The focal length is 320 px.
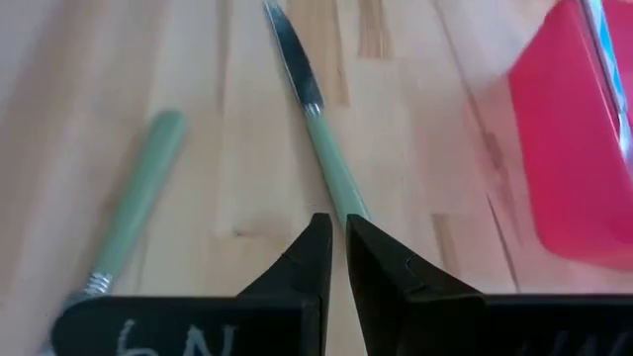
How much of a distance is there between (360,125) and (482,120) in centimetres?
9.9

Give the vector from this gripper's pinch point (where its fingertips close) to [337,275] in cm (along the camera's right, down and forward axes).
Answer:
(0.2, 3.6, 6.6)

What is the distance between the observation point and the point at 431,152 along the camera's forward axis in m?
0.223

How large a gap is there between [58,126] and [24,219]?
5.7 cm

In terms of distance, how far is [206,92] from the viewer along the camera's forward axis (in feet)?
0.704

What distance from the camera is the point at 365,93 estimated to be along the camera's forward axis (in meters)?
0.237

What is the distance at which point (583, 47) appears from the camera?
0.635 feet

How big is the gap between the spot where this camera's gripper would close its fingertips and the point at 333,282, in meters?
0.075

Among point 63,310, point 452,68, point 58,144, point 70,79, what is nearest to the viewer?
point 63,310

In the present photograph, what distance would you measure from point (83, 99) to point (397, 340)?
22.3 centimetres

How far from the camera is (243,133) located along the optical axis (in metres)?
0.206

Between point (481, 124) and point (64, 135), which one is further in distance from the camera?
point (481, 124)

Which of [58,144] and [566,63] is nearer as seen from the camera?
[58,144]

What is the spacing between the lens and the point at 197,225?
0.175 metres

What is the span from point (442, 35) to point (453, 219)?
17.3 cm

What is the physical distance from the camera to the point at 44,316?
0.145 meters

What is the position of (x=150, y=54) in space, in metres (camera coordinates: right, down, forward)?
(-0.113, -0.084, 0.222)

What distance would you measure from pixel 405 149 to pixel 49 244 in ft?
0.689

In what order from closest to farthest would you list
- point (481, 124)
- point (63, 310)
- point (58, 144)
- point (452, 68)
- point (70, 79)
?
1. point (63, 310)
2. point (58, 144)
3. point (70, 79)
4. point (481, 124)
5. point (452, 68)

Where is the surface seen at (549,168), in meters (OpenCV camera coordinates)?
(0.151, -0.004, 0.205)

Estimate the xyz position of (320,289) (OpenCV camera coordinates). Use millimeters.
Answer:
(1, 21, 61)

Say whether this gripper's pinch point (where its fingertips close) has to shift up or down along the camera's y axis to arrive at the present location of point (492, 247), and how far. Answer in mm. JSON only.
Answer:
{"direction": "down", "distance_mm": 26}

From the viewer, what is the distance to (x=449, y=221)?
20.2cm

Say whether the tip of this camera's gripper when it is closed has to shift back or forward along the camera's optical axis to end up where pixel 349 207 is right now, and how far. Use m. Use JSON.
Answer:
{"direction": "forward", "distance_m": 0.082}

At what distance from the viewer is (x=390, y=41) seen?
26.7 cm

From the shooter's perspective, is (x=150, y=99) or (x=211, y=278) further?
(x=150, y=99)

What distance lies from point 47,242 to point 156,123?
0.270ft
